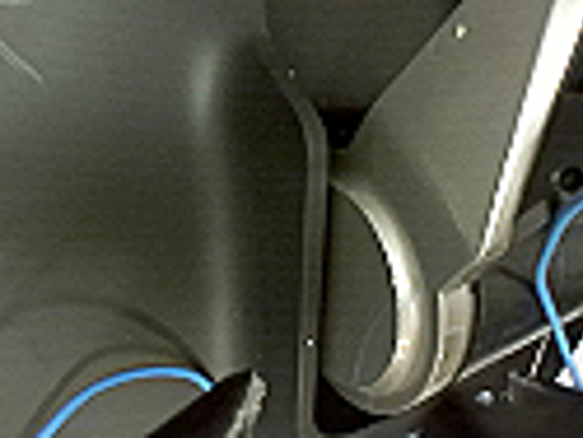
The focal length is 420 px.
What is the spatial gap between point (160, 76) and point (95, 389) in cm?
12.6

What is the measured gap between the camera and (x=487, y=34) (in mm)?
134

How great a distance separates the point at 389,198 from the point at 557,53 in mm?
71

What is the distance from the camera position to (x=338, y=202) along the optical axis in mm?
180

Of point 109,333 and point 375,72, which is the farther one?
point 375,72

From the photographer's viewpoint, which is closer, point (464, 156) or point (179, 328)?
point (464, 156)

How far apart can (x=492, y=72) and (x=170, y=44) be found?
0.13 metres

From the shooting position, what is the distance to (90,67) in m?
0.17

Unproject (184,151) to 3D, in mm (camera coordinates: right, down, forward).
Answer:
(-47, -29, 186)

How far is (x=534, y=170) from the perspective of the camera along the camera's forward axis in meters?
0.13

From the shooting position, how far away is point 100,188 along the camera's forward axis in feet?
0.57

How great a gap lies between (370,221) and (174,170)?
0.288ft

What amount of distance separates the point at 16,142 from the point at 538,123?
0.18 meters

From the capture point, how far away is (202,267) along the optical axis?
0.20 m

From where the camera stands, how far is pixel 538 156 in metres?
0.13

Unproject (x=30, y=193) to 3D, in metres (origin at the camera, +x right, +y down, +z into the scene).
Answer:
(-0.097, -0.009, 0.161)

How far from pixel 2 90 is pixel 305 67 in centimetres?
15.2

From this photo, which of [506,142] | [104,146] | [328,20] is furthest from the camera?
[328,20]

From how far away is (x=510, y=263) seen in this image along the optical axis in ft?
0.54

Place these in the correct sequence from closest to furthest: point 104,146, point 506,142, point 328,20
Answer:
point 506,142 → point 104,146 → point 328,20

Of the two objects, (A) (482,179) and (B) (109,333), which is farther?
(B) (109,333)

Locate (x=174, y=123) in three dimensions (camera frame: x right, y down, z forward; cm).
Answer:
(-5.0, -4.1, 18.3)

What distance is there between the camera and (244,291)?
0.20 m
